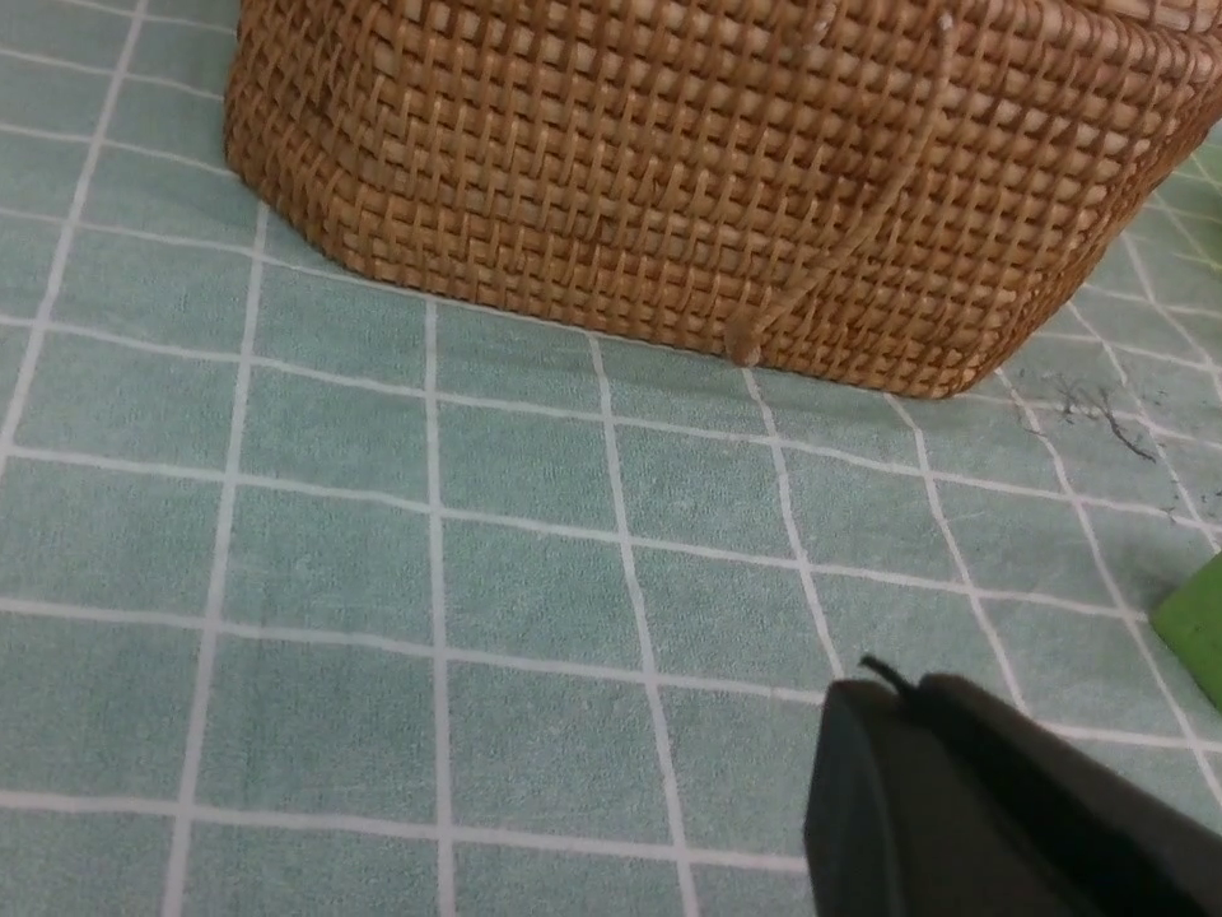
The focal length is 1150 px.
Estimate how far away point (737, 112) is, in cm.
29.5
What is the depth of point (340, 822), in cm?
22.1
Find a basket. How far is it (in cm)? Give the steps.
Location: (802, 186)
Edges: (262, 199), (1143, 199)
Span in pixels = 1143 − 262 = 881 px
Actual span ≈ 24.8 cm
Distance = focal length × actual span / span in pixels = 1150 × 24.8 / 881 = 32.4 cm
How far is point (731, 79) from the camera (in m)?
0.289
